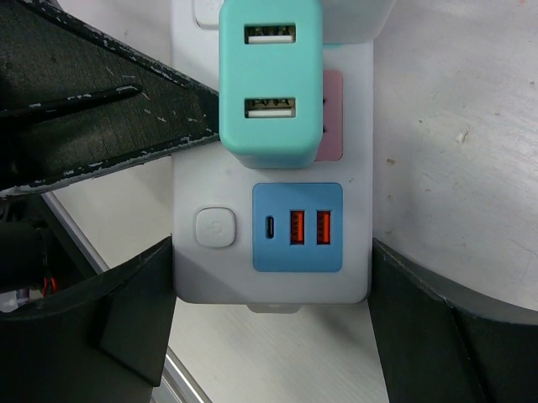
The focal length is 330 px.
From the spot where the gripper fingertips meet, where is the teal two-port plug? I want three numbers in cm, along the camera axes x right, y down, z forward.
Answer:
(0.0, -6.4, -5.9)
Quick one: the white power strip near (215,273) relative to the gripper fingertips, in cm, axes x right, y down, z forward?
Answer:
(-2.1, 0.7, -2.4)
